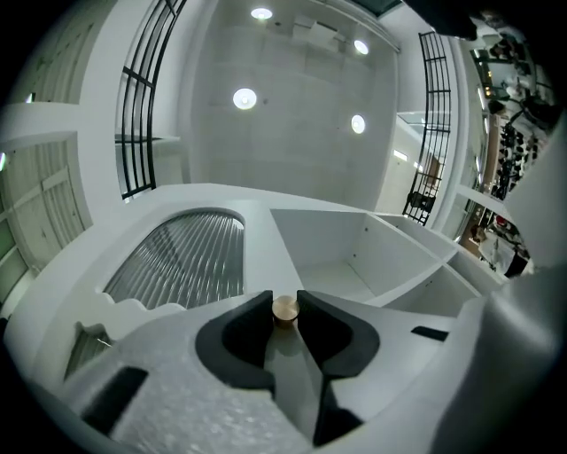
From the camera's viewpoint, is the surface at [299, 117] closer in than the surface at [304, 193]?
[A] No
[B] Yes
[B] Yes

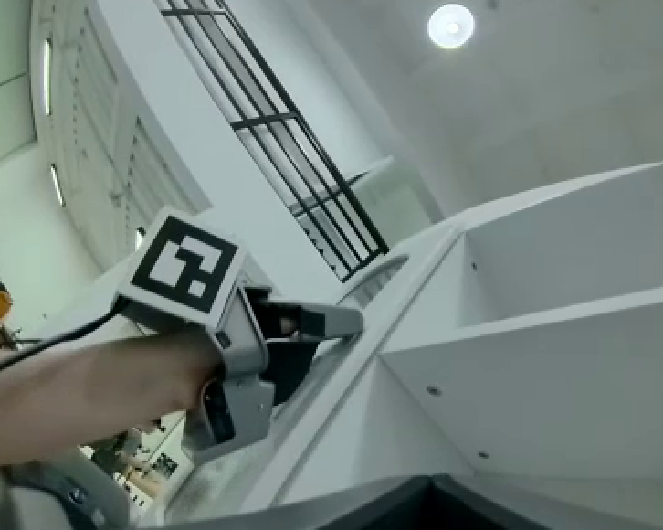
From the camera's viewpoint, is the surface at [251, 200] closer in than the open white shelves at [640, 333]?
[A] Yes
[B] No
[B] No

